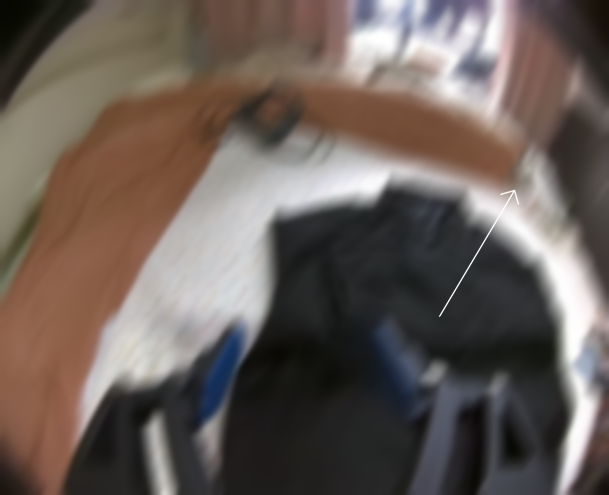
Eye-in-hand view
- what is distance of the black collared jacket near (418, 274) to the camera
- The camera sees the black collared jacket near (418, 274) at a depth of 273 mm.
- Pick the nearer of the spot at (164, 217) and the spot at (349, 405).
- Between the spot at (164, 217) and the spot at (349, 405), the one more in the foreground is the spot at (349, 405).
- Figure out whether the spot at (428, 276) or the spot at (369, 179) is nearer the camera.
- Looking at the spot at (369, 179) and the spot at (428, 276), the camera sits closer to the spot at (428, 276).
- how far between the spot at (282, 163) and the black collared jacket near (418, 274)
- distance from the spot at (282, 163) to the black collared jacket near (418, 274) is roughly 346 mm
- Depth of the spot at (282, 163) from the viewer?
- The estimated depth of the spot at (282, 163) from the camera is 456 mm.
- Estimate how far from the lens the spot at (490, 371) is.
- The z-distance from the camera to the spot at (490, 371) is 202 mm.
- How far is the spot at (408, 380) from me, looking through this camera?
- The spot at (408, 380) sits 68 mm from the camera.
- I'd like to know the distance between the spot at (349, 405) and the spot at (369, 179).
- The spot at (349, 405) and the spot at (369, 179) sit about 402 mm from each other.
